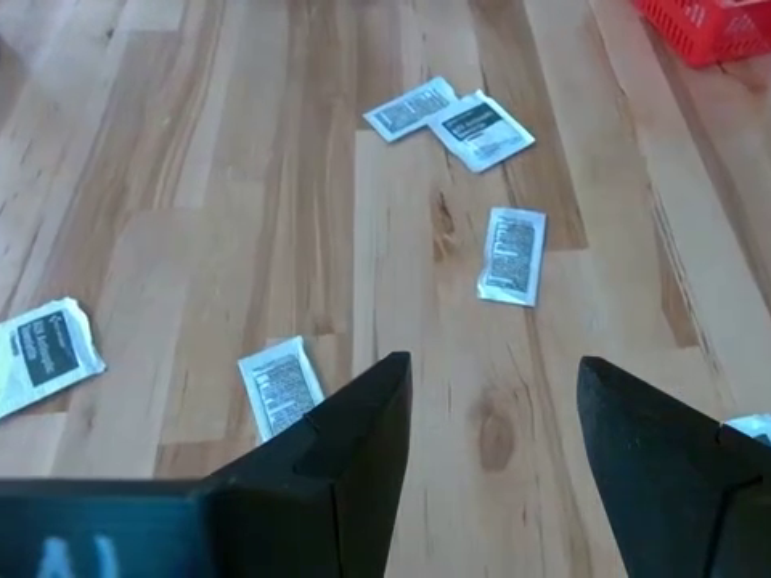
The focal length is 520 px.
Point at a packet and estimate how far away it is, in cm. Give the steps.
Pixel: (509, 278)
Endpoints: (485, 252), (540, 260)
Apparent size = sqrt((540 - 485)^2 + (260 - 252)^2) = 56 px
Physical size ≈ 3.1 cm
Depth = focal length * physical size / apparent size = 520 * 3.1 / 56 = 28.8 cm
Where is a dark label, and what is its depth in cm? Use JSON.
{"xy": [48, 355], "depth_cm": 25.1}
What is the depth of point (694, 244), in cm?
29.7
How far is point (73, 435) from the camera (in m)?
0.233
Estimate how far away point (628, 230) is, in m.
0.300
